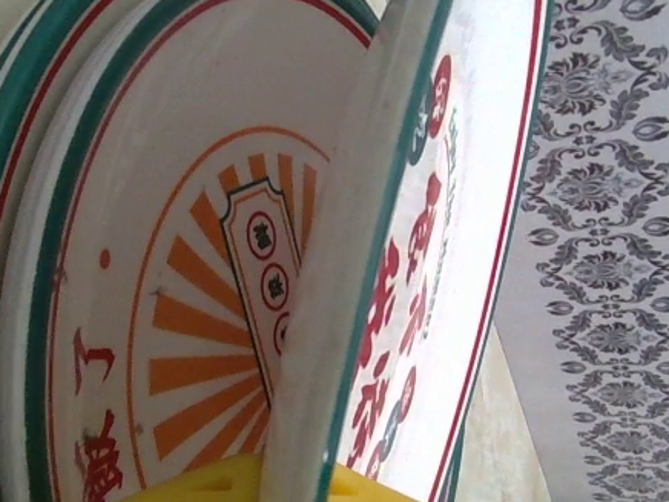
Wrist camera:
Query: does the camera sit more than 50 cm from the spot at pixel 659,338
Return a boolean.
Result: False
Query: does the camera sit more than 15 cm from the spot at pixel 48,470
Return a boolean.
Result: False
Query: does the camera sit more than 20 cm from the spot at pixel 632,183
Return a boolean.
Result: True
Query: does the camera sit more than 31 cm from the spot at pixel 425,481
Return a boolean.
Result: False
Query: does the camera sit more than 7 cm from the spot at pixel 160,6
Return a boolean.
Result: True
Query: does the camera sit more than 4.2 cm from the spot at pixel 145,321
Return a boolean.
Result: True
